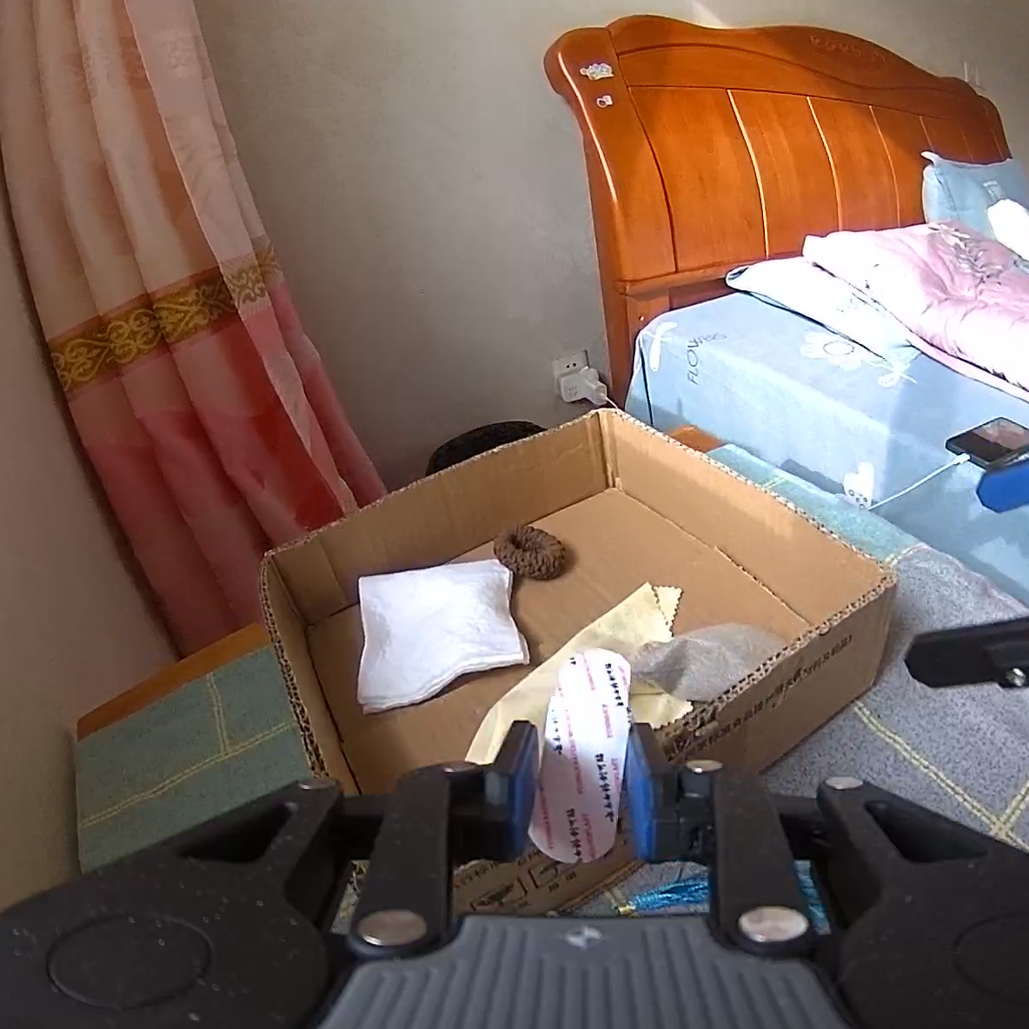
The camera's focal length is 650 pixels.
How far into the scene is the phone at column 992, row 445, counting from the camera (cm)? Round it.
68 cm.

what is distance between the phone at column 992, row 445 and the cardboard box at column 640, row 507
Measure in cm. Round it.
55 cm.

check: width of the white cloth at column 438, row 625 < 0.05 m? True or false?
False.

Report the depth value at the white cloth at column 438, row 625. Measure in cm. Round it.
35 cm.

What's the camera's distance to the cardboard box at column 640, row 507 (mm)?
438 mm.

